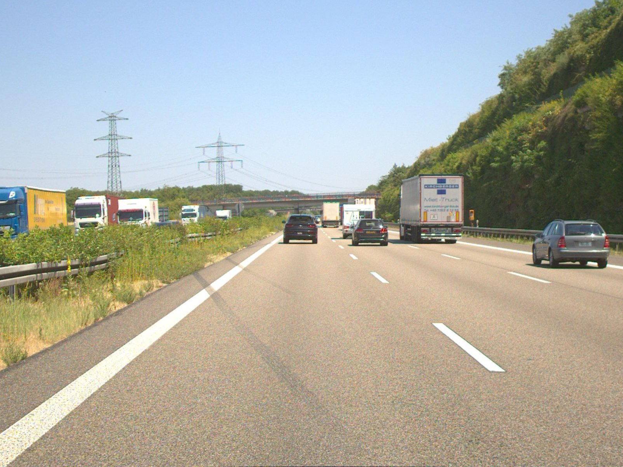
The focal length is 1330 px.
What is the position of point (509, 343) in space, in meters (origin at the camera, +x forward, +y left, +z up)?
(16.19, -2.40, -1.32)

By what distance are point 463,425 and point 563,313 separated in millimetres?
11391

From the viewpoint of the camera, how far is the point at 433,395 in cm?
1121

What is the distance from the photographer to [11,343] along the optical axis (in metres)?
15.9

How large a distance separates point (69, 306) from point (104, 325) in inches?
42.9

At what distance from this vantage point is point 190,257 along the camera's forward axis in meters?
38.0

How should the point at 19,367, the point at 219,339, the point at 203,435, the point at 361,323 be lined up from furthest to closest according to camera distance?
the point at 361,323 → the point at 219,339 → the point at 19,367 → the point at 203,435

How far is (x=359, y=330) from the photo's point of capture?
17.9m

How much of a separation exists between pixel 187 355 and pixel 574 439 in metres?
6.21

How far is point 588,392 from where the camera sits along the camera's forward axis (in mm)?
11744

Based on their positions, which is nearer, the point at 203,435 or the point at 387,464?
the point at 387,464

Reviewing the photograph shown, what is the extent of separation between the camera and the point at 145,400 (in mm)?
11041

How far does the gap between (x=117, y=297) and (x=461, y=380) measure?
1134cm

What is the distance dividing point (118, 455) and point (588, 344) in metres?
8.71

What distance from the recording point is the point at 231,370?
13137mm

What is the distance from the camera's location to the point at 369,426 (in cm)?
973

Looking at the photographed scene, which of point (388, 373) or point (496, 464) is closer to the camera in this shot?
point (496, 464)

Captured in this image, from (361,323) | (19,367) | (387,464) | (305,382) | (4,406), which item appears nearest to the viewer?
(387,464)

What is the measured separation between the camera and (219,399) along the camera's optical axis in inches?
443

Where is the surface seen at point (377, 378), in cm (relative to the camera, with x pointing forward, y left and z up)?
(1265, -63, -136)

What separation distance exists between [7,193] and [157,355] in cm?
6696

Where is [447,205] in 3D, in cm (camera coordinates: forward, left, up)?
(7645, -781, 160)

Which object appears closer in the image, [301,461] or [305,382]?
[301,461]
